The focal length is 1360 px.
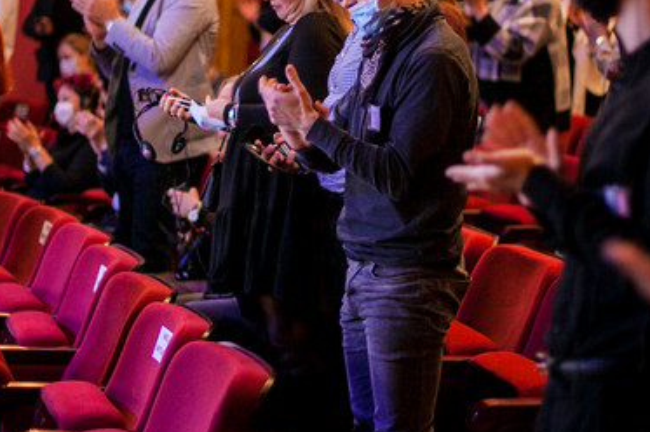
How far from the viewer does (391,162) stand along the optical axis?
2.68 metres

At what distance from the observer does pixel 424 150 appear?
8.88 feet

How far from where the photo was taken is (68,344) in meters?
4.05

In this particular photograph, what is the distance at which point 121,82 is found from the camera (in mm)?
5152

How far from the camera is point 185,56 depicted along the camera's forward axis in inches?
196

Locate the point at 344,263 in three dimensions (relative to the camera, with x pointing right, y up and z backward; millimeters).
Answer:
(49, -120, -3444)

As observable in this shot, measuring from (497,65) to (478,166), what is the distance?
11.9ft

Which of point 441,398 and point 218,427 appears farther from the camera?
point 441,398

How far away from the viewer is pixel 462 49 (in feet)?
9.31

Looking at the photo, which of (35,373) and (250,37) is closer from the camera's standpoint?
(35,373)

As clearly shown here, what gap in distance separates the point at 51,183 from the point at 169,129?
1.93m

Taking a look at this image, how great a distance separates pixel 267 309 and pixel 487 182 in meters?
1.82

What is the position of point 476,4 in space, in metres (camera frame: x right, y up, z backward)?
(0.59, 0.83, -5.28)

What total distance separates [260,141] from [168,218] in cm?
179

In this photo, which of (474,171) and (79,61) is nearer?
(474,171)

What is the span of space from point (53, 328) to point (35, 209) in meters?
1.17

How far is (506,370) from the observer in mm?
3155

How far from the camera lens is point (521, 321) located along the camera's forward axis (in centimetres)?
355

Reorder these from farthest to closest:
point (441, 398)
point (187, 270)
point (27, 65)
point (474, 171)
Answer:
point (27, 65) > point (187, 270) > point (441, 398) > point (474, 171)

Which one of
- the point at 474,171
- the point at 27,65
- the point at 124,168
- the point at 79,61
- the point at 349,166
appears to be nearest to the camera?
the point at 474,171

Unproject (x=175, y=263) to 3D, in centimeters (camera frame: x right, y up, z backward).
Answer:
(-59, -19, -539)

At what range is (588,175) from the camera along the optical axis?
6.27ft

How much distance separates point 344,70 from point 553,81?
2.41 meters
